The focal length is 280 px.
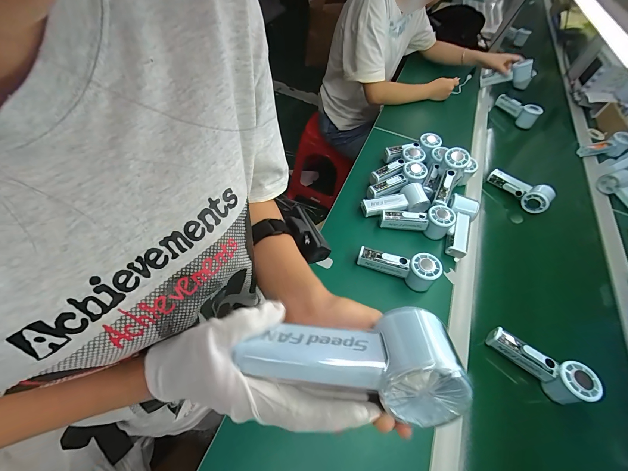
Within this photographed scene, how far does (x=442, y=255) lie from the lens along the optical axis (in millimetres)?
632

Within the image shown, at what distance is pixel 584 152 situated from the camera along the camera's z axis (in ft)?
2.949

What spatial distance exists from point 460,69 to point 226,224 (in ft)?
4.006

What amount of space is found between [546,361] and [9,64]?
0.685m

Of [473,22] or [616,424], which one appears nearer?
[616,424]

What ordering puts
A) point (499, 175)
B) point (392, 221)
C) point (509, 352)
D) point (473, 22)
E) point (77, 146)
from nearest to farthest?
1. point (77, 146)
2. point (509, 352)
3. point (392, 221)
4. point (499, 175)
5. point (473, 22)

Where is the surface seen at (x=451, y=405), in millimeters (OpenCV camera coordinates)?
(86, 107, 177)

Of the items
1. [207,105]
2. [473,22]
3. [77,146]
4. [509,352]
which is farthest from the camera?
[473,22]

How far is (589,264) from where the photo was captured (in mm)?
751

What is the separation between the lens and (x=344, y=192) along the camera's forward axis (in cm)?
70.6

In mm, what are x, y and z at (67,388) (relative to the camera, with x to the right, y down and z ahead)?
(-184, 114, 211)

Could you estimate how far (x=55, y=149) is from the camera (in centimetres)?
14.5

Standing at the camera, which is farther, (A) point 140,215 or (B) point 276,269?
(B) point 276,269

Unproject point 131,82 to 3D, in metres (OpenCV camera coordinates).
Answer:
(-0.103, -0.086, 0.159)

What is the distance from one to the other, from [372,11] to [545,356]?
905mm

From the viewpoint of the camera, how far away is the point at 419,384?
18.2cm

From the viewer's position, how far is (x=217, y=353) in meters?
0.186

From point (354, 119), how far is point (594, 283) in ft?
2.916

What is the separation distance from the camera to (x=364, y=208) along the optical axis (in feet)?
2.135

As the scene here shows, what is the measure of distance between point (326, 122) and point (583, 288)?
3.235 ft

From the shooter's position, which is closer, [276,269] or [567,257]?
[276,269]

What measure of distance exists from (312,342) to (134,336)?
0.117 meters

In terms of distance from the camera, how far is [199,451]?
821 mm
